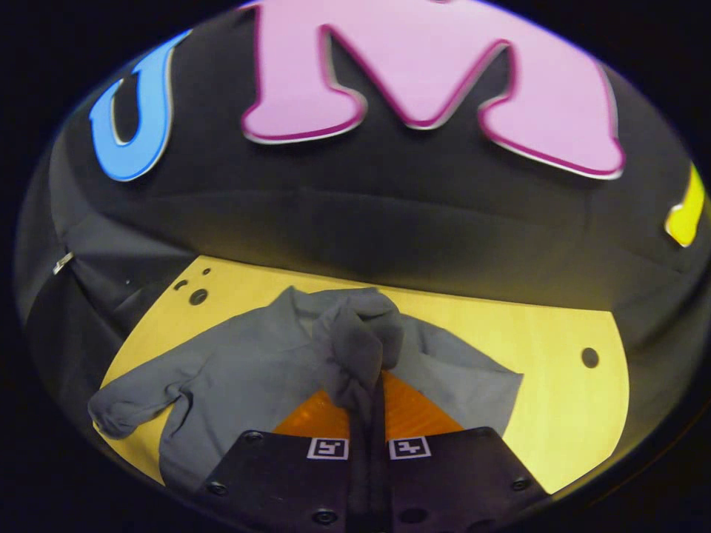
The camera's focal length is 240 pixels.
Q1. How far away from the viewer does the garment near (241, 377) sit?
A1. The garment near (241, 377) sits about 309 mm away.

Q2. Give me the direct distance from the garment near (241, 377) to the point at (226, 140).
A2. Around 377 mm.

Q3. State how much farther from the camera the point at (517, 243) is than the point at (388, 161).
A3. It's 60 mm farther away.

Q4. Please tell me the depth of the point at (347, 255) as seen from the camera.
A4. Looks like 380 mm.

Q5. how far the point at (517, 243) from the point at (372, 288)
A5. Somewhere around 278 mm.

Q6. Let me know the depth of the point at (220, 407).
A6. Estimated at 260 mm.

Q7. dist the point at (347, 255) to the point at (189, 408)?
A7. Around 411 mm.

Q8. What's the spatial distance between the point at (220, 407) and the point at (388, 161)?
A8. 436 mm

